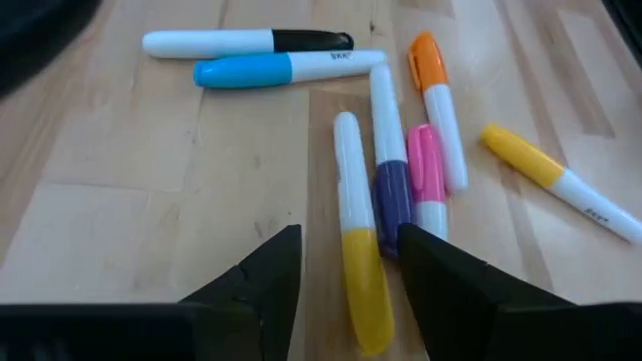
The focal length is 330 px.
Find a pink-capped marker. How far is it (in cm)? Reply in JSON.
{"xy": [424, 144], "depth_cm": 13.4}
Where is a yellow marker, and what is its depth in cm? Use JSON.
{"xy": [512, 148], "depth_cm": 14.8}
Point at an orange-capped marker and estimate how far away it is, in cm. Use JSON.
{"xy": [424, 55], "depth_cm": 16.0}
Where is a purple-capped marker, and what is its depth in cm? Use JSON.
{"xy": [393, 196], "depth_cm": 12.0}
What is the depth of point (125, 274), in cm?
9.7
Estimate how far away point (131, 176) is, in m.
0.110
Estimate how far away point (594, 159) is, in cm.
17.0
